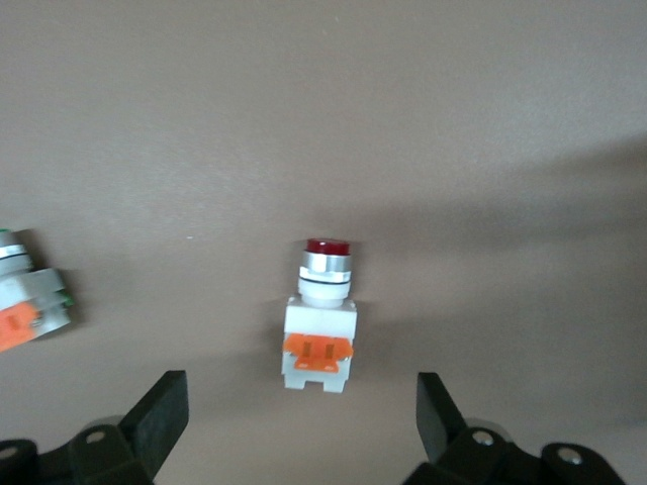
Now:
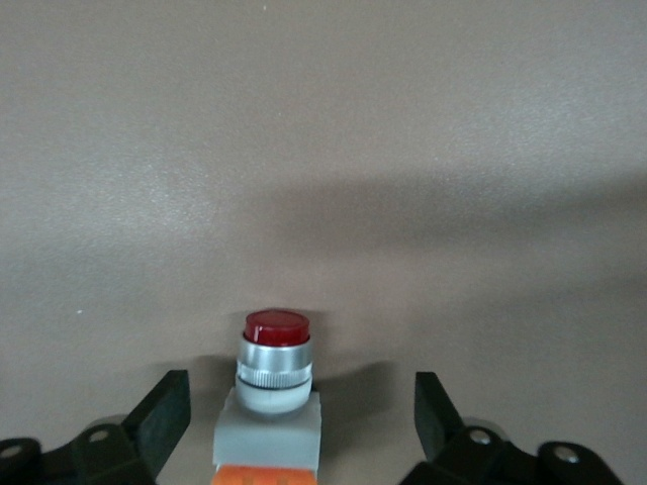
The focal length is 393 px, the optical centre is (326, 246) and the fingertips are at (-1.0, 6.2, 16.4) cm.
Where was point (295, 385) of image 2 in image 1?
[339, 283]
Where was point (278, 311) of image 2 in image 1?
[326, 239]
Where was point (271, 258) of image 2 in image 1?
[322, 208]
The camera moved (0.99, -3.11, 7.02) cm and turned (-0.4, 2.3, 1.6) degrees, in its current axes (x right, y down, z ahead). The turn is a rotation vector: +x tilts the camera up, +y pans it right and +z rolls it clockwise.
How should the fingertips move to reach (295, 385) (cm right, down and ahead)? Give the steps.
In image 1: (339, 283)
Lens distortion: small
Corrected for the turn = (339, 283) rotated by (0.4, -2.3, -1.6) degrees = (324, 280)
Parallax in y = 280 - 385 = -105 px
Pixels from centre = 280 - 246 = 34 px
Depth = (focal length * move down - pixels from centre * move ahead) / parallax = (393 * (-3.11) - 34 * 7.02) / (-105) = (-1222.23 - 238.68) / (-105) = -1460.91 / (-105) = 13.9 cm
Right of the camera = (x - centre x) * depth / focal length = (295 - 326) * 13.9 / 393 = -1.1 cm
Down from the camera = (y - centre y) * depth / focal length = (385 - 246) * 13.9 / 393 = 4.9 cm
From the fingertips = (right, down, depth) - fingertips = (-1.1, 4.9, 13.9) - (-1.0, 6.2, 16.4) = (-0.1, -1.3, -2.5) cm
Would closing now pinch that exact spot? maybe
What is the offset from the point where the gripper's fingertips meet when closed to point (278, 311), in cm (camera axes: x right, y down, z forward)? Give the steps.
In image 1: (326, 239)
Lens distortion: small
Corrected for the turn = (326, 239) rotated by (0.4, -2.3, -1.6) degrees = (310, 236)
Parallax in y = 236 - 311 = -75 px
Pixels from centre = 236 - 246 = -10 px
Depth = (focal length * move down - pixels from centre * move ahead) / parallax = (393 * (-3.11) - (-10) * 7.02) / (-75) = (-1222.23 - (-70.2)) / (-75) = -1152.03 / (-75) = 15.4 cm
Right of the camera = (x - centre x) * depth / focal length = (278 - 326) * 15.4 / 393 = -1.9 cm
Down from the camera = (y - centre y) * depth / focal length = (311 - 246) * 15.4 / 393 = 2.5 cm
From the fingertips = (right, down, depth) - fingertips = (-1.9, 2.5, 15.4) - (-1.0, 6.2, 16.4) = (-0.9, -3.7, -1.0) cm
Would closing now pinch that exact spot? no
